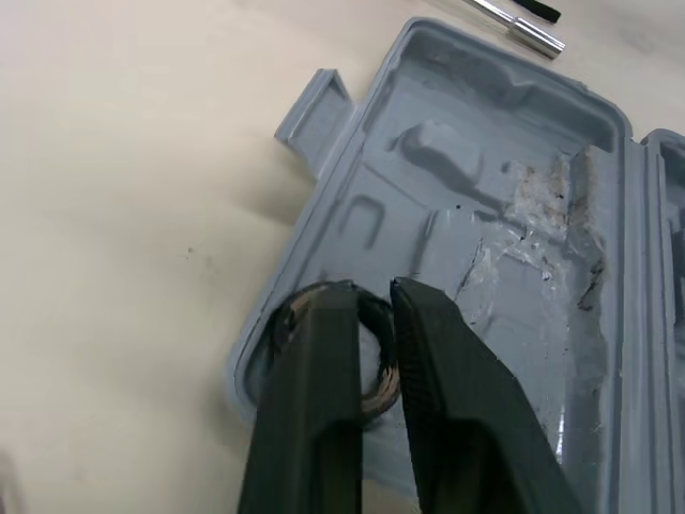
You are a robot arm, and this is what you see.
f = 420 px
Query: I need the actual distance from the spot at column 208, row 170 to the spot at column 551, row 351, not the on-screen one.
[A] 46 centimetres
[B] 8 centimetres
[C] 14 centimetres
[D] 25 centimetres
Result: [C]
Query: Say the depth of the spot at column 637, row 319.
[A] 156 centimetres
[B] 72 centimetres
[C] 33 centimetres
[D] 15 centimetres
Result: [D]
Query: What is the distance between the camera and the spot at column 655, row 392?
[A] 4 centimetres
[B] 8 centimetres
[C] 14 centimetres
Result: [C]
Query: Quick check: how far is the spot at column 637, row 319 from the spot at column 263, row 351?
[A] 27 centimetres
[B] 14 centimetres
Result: [B]
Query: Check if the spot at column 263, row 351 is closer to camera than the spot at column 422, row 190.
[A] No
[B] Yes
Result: [B]
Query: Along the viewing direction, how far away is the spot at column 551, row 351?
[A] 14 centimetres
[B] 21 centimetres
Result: [A]
